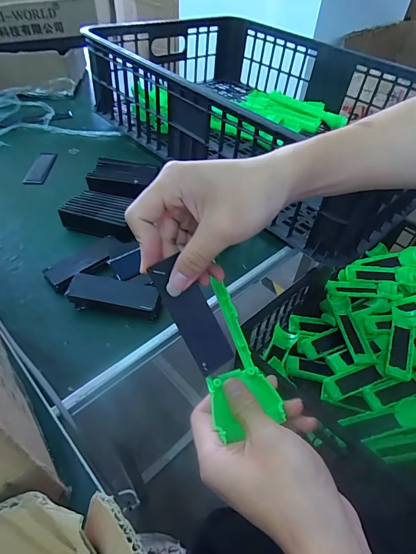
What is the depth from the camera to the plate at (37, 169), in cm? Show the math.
Opposite edges: (48, 153), (32, 185)
Real span across the line of sight ≈ 5.7 cm
Span in pixels = sqrt((48 - 32)^2 + (185 - 153)^2) = 36 px
Focal length ≈ 340 px
Distance = focal length * real span / span in pixels = 340 * 5.7 / 36 = 53.8 cm
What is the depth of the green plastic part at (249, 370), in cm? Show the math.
Opposite edges: (210, 277), (284, 423)
Real span across the line of sight ≈ 12.8 cm
Span in pixels = sqrt((284 - 210)^2 + (423 - 277)^2) = 164 px
Distance = focal length * real span / span in pixels = 340 * 12.8 / 164 = 26.5 cm
